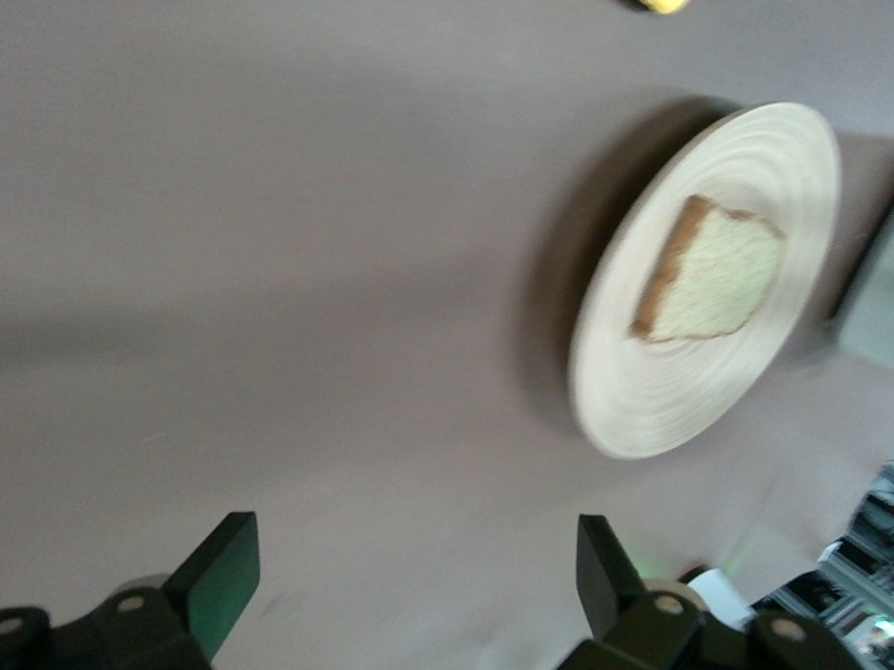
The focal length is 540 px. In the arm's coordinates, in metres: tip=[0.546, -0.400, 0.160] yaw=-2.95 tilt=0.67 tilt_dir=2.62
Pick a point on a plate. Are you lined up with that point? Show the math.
Plate: pixel (644, 398)
Going straight down, the gripper lands at: (270, 330)
Gap right in the image ≈ 0.296 m
Gap up in the image ≈ -0.144 m
Image right, in the arm's axes = (cos(yaw), sin(yaw)) = (cos(-2.95), sin(-2.95)) = (-0.982, -0.190)
Image up, in the arm's axes = (-sin(yaw), cos(yaw)) = (0.190, -0.982)
Move = gap right × image right + gap up × image up = 0.296 × (-0.982, -0.190) + (-0.144) × (0.190, -0.982) = (-0.318, 0.085) m
Target = tip + move = (0.546, -0.400) + (-0.318, 0.085) = (0.228, -0.315) m
Length of the move = √((-0.318)² + 0.085²) = 0.329 m
Lined up (within 0.02 m)? 0.329 ≥ 0.02, so no
